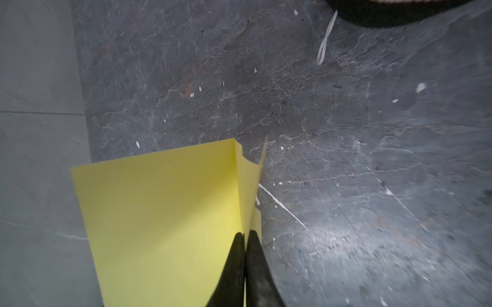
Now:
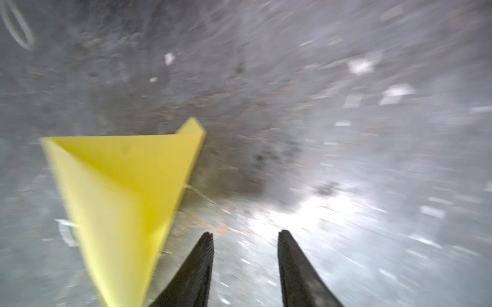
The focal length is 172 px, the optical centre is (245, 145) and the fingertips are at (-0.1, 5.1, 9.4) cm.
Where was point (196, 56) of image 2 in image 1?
[453, 90]
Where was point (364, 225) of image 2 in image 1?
out of view
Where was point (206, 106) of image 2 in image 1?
[444, 133]
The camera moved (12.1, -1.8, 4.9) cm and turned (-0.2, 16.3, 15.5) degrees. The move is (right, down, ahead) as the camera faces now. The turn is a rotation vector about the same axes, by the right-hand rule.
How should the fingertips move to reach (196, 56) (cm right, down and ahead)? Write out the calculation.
Same point in image 1: (453, 90)
Lens distortion: small
Without the rotation = (453, 90) rotated by (0.2, -16.3, -15.5) degrees = (346, 65)
Parallax in x = 346 - 196 = 150 px
Pixels from centre = 346 - 245 = 101 px
Depth = (focal length * move right - pixels from centre * move ahead) / parallax = (172 * 12.1 - 101 * 4.9) / 150 = (2081.2 - 494.9) / 150 = 1586.3 / 150 = 10.6 cm
Right of the camera ~ -3.0 cm
Down from the camera ~ -5.1 cm
From the fingertips = (right, down, depth) - fingertips = (-3.0, -5.1, 10.6) - (-0.1, 5.1, 9.4) = (-2.9, -10.2, 1.2) cm
Between the fingers? no
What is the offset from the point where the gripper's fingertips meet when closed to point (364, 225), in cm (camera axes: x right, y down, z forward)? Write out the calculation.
Same point in image 1: out of view, so can't triangulate
Estimated depth ~ 11.2 cm
Right of the camera ~ 7.8 cm
Down from the camera ~ 4.9 cm
From the fingertips = (right, down, depth) - fingertips = (7.8, 4.9, 11.2) - (-0.1, 5.1, 9.4) = (7.9, -0.2, 1.8) cm
Between the fingers? no
